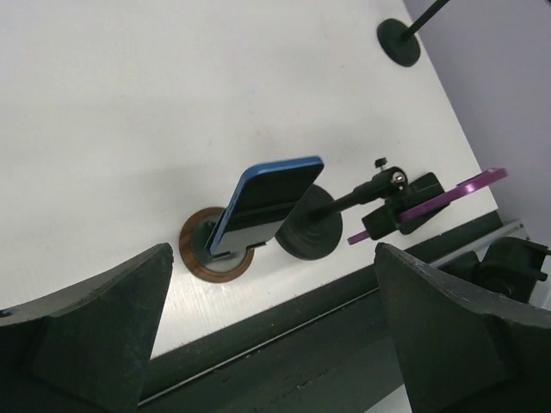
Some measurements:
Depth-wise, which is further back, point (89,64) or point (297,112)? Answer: point (297,112)
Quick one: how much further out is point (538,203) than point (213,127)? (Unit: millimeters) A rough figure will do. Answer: 237 mm
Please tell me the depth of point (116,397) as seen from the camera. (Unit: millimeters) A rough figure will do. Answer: 98 mm
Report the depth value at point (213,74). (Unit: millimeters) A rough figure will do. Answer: 483 mm
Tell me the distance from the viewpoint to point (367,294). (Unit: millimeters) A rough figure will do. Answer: 492 mm
